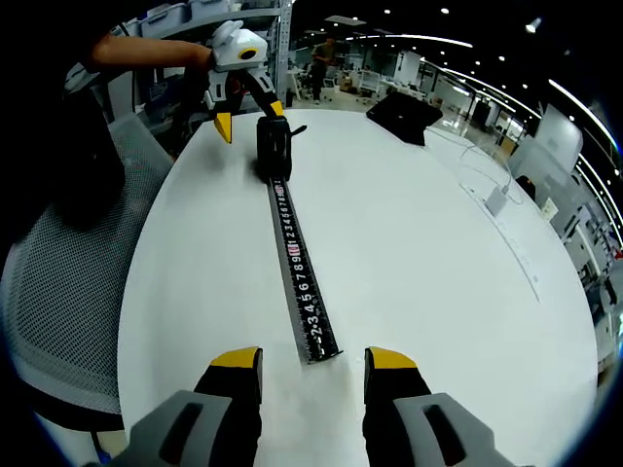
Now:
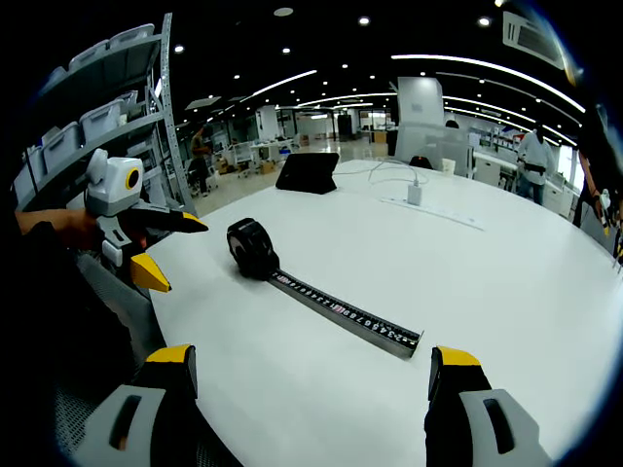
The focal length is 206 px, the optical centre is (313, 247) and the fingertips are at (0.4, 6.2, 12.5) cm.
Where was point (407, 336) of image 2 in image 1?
[325, 340]
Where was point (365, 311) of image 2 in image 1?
[314, 274]
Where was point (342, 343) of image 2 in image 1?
[263, 285]
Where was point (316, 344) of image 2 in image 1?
[243, 268]
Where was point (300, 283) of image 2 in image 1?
[288, 202]
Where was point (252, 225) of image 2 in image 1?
[282, 122]
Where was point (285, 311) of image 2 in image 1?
[252, 220]
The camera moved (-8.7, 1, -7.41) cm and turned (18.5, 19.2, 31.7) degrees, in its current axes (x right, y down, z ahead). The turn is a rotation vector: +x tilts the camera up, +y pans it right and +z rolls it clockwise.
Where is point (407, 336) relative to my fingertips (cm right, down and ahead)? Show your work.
Same point in image 1: (325, 340)
Lens distortion: too large to triangulate
Depth ≈ 18.8 cm
Right of the camera ≈ 10.0 cm
Down from the camera ≈ 9.5 cm
From the fingertips = (right, down, depth) − fingertips = (10.0, 9.5, 18.8) − (0.4, 6.2, 12.5) = (9.6, 3.3, 6.3) cm
Between the fingers? no
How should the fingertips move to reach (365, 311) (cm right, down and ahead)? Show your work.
Same point in image 1: (314, 274)
Lens distortion: small
With the camera's turn undone = (314, 274) rotated by (-18.5, -19.2, -31.7) degrees = (279, 362)
Parallax in x = 279 − 365 = -86 px
Pixels from centre = 279 − 313 = -34 px
Depth = (focal length × move right − pixels from centre × move ahead) ÷ parallax = (206 × (-8.7) − (-34) × (-7.41)) ÷ (-86) = (-1792.2 − 251.94) ÷ (-86) = -2044.14 ÷ (-86) = 23.8 cm
Right of the camera ≈ 6.3 cm
Down from the camera ≈ 7.9 cm
From the fingertips = (right, down, depth) − fingertips = (6.3, 7.9, 23.8) − (0.4, 6.2, 12.5) = (5.9, 1.7, 11.3) cm
Between the fingers? no
